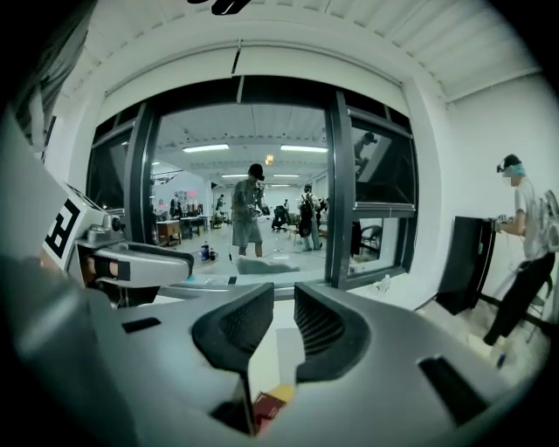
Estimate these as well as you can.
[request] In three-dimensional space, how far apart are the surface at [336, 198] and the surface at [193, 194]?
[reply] approx. 5.25 meters
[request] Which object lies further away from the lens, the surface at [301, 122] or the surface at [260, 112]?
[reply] the surface at [301, 122]
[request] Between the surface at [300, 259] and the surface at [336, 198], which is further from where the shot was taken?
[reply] the surface at [300, 259]
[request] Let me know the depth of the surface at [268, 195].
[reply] approx. 4.99 meters
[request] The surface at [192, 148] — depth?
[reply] approx. 2.56 meters
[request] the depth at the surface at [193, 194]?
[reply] approx. 4.41 meters
